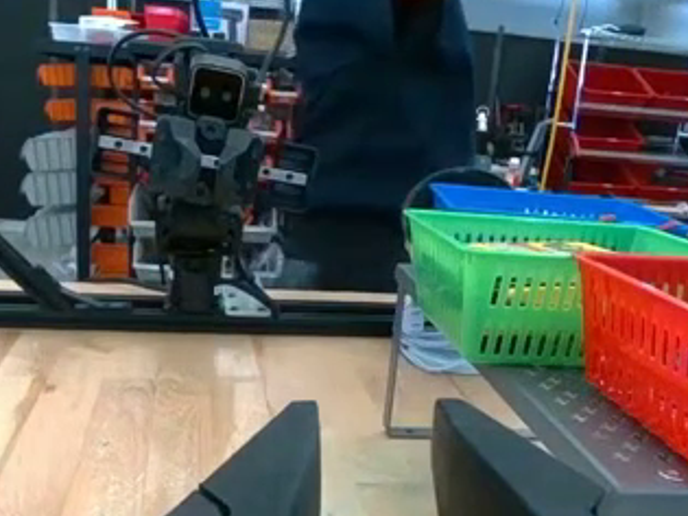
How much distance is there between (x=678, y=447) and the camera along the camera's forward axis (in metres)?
0.26

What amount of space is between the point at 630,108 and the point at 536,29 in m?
0.86

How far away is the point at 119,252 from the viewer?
103.23 inches

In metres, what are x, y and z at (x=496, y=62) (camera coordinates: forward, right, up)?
(4.583, 0.952, 1.222)

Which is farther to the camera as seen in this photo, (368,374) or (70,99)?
(70,99)

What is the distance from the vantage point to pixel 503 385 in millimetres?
318

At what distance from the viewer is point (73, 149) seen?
2582 mm

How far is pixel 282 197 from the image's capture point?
2.073 ft

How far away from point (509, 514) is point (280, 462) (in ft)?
0.08

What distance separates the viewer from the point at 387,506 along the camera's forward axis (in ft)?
1.49

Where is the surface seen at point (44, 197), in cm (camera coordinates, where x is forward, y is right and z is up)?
(272.1, -117.7, 23.5)

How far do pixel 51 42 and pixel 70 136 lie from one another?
0.33m

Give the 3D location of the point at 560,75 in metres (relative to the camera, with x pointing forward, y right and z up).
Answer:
(4.561, 1.341, 1.131)

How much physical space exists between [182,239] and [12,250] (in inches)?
6.72

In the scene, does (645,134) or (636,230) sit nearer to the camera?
(636,230)

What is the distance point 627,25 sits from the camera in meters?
5.15

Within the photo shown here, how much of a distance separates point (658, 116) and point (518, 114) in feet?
3.21

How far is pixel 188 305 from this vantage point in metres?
0.75

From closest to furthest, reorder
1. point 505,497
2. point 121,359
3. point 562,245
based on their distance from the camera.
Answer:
point 505,497, point 562,245, point 121,359

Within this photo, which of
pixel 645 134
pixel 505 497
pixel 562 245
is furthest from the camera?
pixel 645 134

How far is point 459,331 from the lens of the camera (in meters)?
0.33

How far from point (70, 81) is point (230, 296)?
203.7cm
